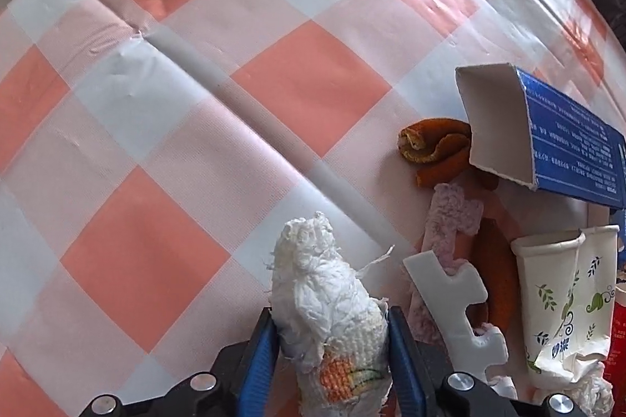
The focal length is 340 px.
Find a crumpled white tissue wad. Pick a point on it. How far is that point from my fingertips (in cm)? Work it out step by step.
Where the fingertips would meet: at (332, 323), depth ≈ 13.1 cm
Crumpled white tissue wad: at (334, 344), depth ≈ 9.9 cm
Ahead = object depth - fingertip depth = 9.9 - 13.1 = -3.2 cm
Right of the fingertips ≈ 0.1 cm
Down from the fingertips ≈ -0.2 cm
Distance = √(ahead² + right² + down²) = √((-3.2)² + 0.1² + (-0.2)²) = 3.2 cm
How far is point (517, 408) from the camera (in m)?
0.07
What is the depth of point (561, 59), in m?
0.20
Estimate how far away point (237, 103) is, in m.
0.14
